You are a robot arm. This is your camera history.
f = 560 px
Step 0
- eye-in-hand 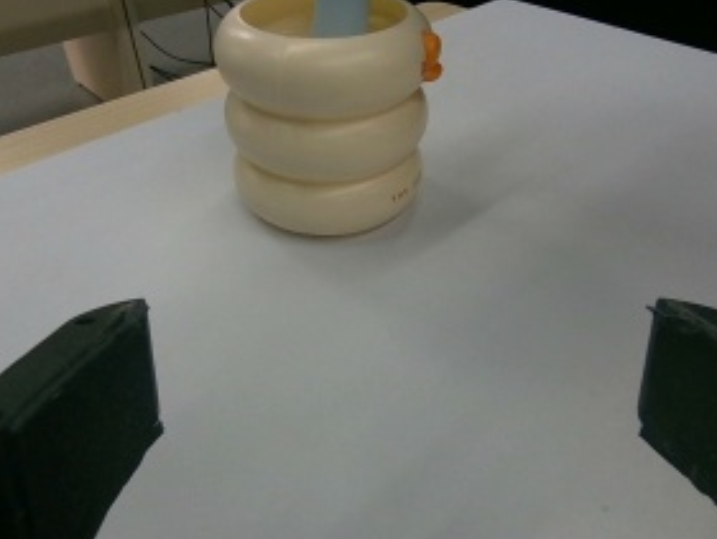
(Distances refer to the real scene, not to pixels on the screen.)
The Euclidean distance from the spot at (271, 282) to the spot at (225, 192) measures eight centimetres.
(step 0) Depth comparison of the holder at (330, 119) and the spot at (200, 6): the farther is the spot at (200, 6).
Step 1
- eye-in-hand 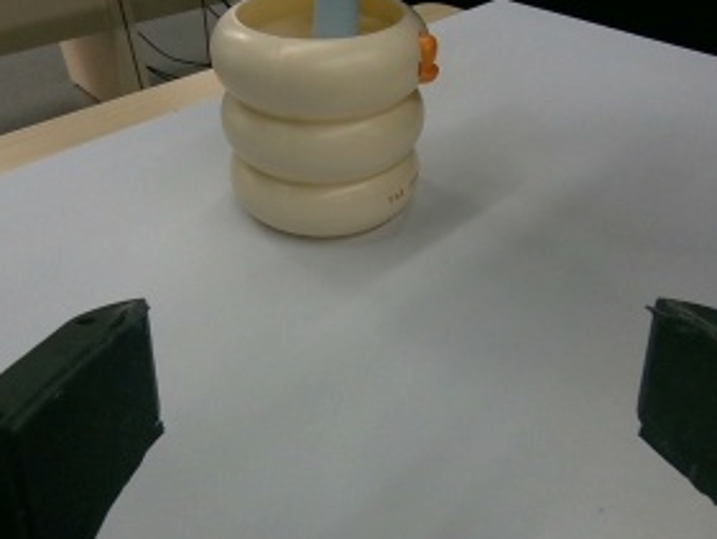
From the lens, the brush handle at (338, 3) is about twenty-five centimetres away.
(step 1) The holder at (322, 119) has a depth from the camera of twenty-four centimetres.
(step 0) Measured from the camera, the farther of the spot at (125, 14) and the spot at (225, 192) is the spot at (125, 14).
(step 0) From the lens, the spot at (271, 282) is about twenty-seven centimetres away.
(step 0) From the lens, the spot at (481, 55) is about forty-seven centimetres away.
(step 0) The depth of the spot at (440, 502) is nineteen centimetres.
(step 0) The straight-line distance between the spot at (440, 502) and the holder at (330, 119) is sixteen centimetres.
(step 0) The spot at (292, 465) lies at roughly twenty centimetres from the camera.
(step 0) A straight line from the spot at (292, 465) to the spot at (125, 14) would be one hundred fifty-seven centimetres long.
